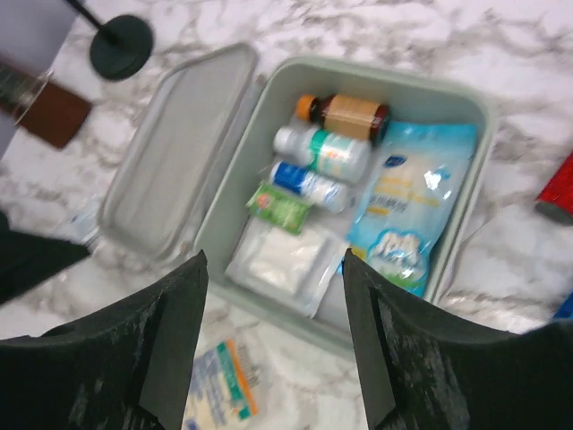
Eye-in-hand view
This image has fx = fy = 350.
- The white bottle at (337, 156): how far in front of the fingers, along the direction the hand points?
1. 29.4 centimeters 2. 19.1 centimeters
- 2. 19.1 centimeters
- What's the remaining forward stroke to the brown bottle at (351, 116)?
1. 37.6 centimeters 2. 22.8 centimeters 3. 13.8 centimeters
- 2. 22.8 centimeters
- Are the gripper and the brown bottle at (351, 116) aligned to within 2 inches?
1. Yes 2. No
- 2. No
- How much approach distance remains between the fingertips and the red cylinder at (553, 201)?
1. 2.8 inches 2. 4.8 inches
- 2. 4.8 inches
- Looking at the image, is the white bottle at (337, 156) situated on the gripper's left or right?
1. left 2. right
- 2. right
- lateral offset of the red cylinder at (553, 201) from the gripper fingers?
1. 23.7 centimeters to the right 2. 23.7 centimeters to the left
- 1. 23.7 centimeters to the right
